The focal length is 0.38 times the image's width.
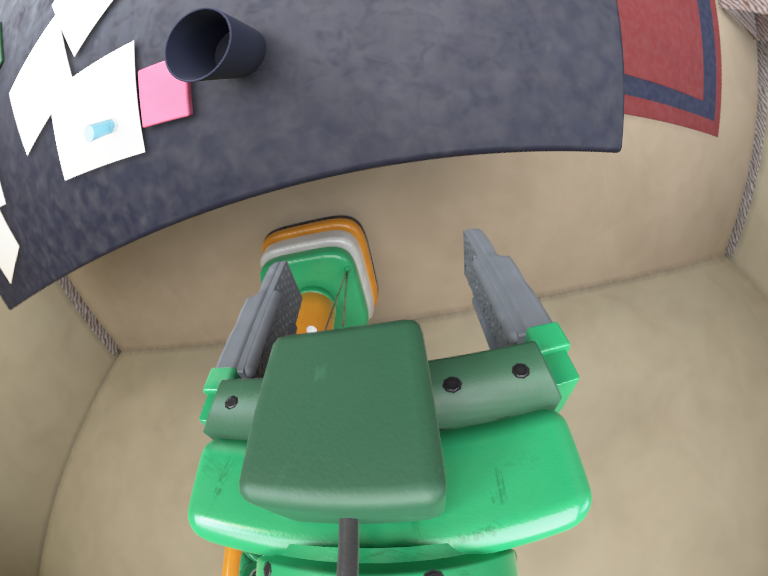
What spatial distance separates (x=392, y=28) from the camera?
0.890 ft

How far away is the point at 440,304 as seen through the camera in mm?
1544

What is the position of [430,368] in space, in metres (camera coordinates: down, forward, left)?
(0.020, 0.072, -0.012)

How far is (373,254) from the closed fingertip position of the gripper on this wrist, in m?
1.19

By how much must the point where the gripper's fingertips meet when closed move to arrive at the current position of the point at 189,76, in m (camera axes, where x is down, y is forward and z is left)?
(-0.224, 0.056, 0.214)

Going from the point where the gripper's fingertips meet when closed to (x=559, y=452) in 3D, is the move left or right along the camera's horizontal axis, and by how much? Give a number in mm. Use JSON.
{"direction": "right", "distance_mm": 40}

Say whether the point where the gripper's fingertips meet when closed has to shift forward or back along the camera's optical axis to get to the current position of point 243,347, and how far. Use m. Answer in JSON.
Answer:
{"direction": "back", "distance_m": 0.055}

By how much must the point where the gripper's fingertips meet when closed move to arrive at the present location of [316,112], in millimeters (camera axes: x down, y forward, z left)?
(-227, 183, 88)

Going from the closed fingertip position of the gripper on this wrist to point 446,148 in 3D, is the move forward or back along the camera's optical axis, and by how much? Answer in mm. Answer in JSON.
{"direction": "forward", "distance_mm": 221}

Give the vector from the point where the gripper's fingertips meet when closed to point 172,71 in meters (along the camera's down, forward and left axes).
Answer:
(-0.219, 0.034, 0.222)

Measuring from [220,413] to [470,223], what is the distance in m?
1.31

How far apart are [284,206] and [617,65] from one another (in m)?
1.22

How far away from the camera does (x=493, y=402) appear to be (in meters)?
0.06

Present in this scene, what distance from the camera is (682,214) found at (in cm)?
116.8

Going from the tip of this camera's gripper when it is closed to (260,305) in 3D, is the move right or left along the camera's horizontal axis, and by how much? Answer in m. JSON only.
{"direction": "left", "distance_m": 0.052}

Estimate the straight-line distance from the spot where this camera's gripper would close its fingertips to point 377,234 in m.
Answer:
1.15

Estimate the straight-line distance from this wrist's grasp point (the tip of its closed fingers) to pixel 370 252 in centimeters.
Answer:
109.9

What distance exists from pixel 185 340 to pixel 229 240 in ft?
3.20

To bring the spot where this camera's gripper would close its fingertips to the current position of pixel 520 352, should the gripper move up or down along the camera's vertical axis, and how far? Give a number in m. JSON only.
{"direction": "down", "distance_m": 0.029}

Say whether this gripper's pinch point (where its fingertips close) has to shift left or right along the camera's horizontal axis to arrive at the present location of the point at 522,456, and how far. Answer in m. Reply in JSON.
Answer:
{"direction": "right", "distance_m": 0.032}
